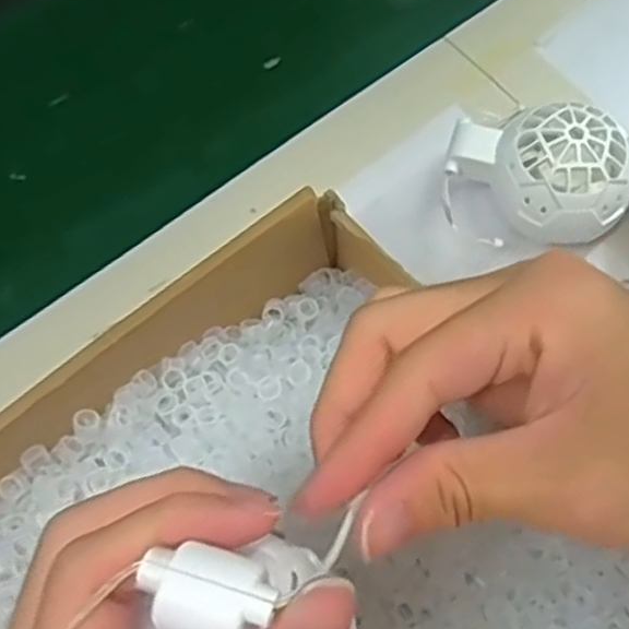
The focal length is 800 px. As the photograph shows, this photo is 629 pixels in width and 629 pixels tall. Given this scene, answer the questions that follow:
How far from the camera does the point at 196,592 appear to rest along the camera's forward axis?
17.4cm

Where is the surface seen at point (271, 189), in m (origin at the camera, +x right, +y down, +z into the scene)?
(-0.020, -0.061, 0.386)

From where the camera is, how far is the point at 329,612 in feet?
0.574

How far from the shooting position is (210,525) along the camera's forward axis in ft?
0.604

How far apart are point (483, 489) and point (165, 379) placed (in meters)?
0.151

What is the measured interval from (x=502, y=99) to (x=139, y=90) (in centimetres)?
20.1

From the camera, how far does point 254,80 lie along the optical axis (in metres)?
0.454

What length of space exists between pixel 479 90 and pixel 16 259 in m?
0.238

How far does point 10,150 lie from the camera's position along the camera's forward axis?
424 mm

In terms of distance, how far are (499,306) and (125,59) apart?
35.1cm

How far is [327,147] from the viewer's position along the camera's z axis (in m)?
0.386

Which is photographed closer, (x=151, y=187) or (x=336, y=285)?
(x=336, y=285)

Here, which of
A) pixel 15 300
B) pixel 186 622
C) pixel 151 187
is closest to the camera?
pixel 186 622

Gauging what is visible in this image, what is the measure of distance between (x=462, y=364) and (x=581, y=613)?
120 mm

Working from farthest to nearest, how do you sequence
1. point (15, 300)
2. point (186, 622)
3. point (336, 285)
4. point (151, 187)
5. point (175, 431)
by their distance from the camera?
point (151, 187)
point (15, 300)
point (336, 285)
point (175, 431)
point (186, 622)

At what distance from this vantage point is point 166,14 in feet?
1.636

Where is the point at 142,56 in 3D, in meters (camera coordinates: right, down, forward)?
(-0.099, -0.153, 0.477)

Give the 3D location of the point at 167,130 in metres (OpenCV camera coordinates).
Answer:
(-0.077, -0.100, 0.437)

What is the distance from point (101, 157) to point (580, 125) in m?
0.244

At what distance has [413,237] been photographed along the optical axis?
1.209 ft

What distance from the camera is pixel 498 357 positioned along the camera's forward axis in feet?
0.632

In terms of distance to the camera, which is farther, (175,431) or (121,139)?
(121,139)

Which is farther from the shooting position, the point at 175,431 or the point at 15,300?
the point at 15,300
